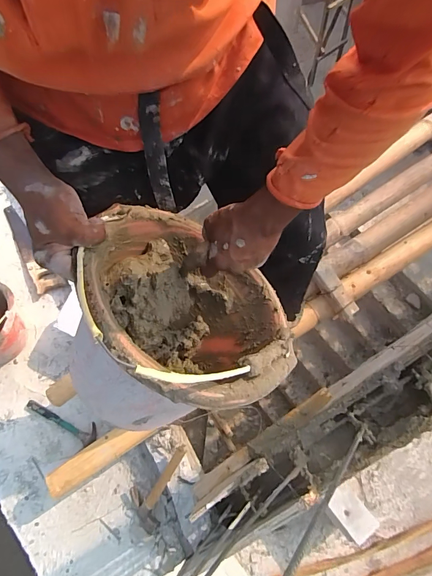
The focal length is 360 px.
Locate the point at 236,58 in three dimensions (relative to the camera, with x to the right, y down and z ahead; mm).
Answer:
(23, -271, 415)

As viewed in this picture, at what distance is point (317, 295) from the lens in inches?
41.91

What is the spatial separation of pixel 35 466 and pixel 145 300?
3.184ft

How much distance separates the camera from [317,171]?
348 millimetres

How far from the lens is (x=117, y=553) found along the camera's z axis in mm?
1010

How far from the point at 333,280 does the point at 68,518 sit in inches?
40.90

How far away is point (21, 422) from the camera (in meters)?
1.153

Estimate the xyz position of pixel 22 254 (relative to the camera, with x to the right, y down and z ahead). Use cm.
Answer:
(-78.0, -13.8, 141.4)

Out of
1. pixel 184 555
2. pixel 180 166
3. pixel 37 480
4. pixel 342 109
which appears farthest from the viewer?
pixel 37 480

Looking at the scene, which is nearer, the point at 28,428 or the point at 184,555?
the point at 184,555

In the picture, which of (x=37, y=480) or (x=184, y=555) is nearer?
(x=184, y=555)

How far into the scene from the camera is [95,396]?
16.46 inches

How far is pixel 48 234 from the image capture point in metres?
0.324

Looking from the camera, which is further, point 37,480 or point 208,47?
point 37,480

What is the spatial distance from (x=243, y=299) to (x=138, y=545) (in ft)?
2.892

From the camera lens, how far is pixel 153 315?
441 millimetres

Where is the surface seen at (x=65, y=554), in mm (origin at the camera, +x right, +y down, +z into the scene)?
(-427, 754, 1013)

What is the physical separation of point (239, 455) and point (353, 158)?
78.2 cm

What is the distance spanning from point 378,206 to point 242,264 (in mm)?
863

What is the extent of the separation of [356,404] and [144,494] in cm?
67.7

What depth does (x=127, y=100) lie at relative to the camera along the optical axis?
14.85 inches

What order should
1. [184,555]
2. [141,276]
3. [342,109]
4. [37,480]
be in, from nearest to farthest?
[342,109]
[141,276]
[184,555]
[37,480]

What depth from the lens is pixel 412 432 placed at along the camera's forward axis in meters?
0.703
